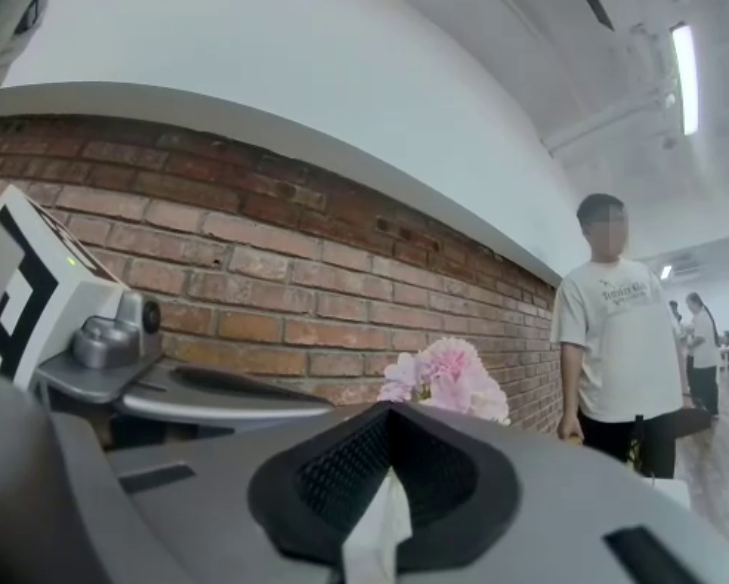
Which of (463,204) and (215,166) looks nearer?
(215,166)

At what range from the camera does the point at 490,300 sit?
2.353 ft

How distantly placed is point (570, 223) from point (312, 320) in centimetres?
179.8

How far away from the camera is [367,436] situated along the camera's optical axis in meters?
0.085

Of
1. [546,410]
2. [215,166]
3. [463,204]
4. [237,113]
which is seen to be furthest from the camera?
[546,410]

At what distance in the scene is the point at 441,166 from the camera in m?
0.503

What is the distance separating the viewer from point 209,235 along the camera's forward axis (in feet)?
1.237

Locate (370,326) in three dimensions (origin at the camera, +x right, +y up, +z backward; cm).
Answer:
(1.2, -7.6, -49.6)

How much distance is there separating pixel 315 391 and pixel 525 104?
2.536 m

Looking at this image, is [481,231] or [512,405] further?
[512,405]

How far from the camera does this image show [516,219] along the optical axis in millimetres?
666

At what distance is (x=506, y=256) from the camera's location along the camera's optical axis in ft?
2.441

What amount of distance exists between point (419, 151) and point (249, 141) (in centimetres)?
37.2

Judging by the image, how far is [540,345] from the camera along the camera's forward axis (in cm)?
87.7

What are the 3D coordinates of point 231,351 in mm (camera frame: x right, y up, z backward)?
(-234, -101, -365)

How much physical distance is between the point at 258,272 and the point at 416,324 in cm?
37.8

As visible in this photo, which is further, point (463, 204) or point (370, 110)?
point (463, 204)

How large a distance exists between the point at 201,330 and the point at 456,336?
0.609 m

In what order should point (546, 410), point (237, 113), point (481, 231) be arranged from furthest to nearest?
1. point (546, 410)
2. point (481, 231)
3. point (237, 113)

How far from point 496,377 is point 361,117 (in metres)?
0.864

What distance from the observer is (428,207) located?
0.549 m

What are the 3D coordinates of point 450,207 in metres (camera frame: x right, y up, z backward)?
(0.216, 0.220, -0.528)

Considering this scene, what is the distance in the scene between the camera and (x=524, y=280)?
2.875 feet
